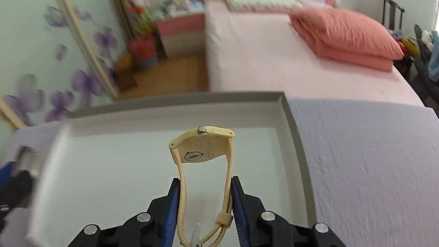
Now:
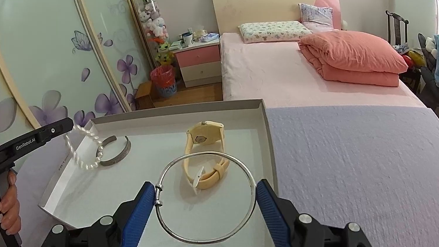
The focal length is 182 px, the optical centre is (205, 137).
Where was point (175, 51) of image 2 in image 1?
[156, 21]
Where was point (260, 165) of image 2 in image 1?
[283, 175]
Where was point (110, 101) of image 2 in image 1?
[88, 76]
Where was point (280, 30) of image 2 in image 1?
[270, 1]
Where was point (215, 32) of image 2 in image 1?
[199, 0]
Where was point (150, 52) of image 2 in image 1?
[129, 23]
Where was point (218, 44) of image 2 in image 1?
[203, 14]
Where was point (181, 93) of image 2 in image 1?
[163, 64]
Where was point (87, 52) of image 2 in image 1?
[62, 28]
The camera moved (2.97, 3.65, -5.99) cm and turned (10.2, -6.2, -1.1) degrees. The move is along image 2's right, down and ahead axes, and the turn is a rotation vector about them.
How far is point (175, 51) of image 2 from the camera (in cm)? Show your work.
In image 1: (156, 21)
Lens distortion: too large to triangulate
Depth ≈ 166.7 cm
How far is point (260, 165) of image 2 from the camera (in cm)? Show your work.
In image 1: (283, 175)
Lens distortion: too large to triangulate
Depth ≈ 20.5 cm
